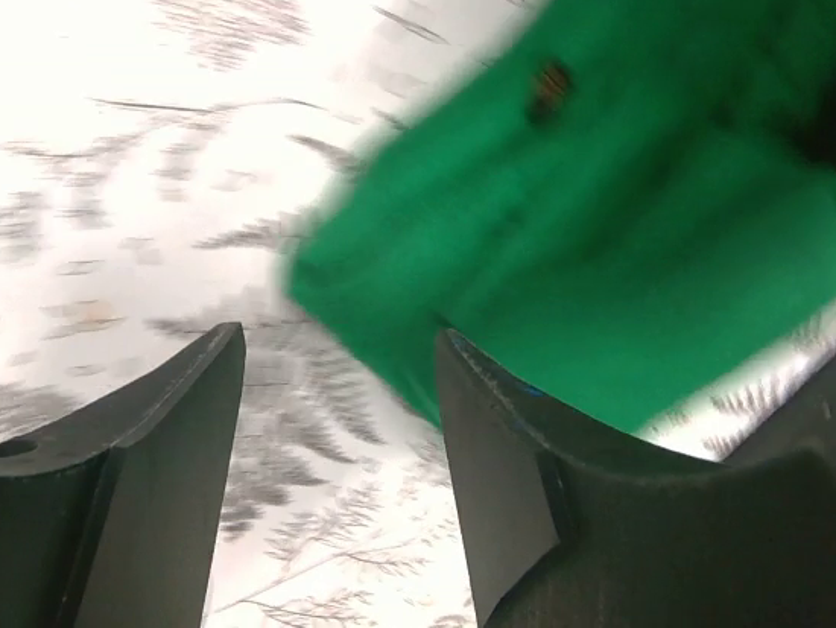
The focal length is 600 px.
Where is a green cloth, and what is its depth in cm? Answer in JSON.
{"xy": [625, 244], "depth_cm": 19.4}
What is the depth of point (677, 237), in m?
0.19
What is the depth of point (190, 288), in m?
0.18
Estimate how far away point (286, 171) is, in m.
0.18
